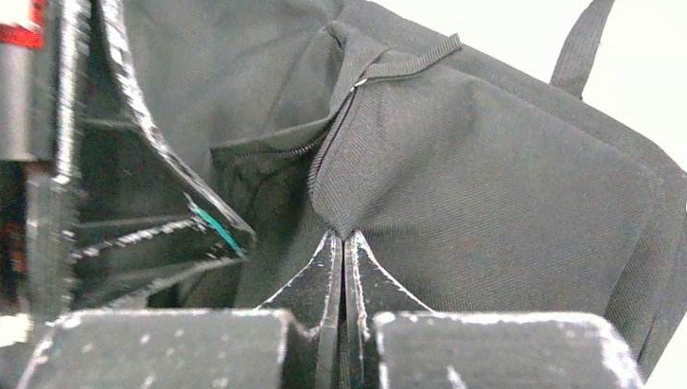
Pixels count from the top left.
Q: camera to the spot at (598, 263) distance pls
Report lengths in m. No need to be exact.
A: approximately 0.19 m
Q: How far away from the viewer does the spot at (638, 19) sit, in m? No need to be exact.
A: approximately 0.33 m
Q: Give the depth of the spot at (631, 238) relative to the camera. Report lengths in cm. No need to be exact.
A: approximately 19 cm
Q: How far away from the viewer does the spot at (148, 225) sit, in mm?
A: approximately 141 mm
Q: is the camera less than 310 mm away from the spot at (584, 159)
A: yes
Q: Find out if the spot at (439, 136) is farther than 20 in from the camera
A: no
